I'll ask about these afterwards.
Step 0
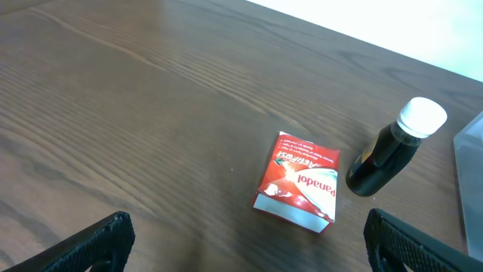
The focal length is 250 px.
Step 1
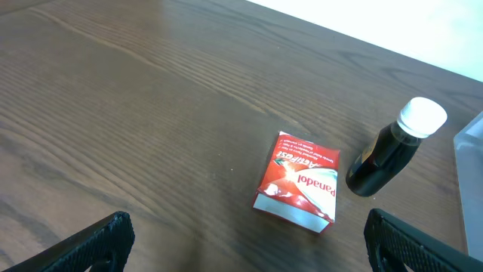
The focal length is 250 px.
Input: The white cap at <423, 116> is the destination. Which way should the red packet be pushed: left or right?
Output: right
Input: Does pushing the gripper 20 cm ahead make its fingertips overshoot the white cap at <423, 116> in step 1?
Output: yes
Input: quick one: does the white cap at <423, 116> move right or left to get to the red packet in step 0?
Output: left
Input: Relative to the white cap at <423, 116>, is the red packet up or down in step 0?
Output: down
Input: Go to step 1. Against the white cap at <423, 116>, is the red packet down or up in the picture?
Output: down
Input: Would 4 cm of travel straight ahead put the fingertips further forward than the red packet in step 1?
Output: no
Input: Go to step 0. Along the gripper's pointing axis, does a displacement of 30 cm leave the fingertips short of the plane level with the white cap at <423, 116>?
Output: no
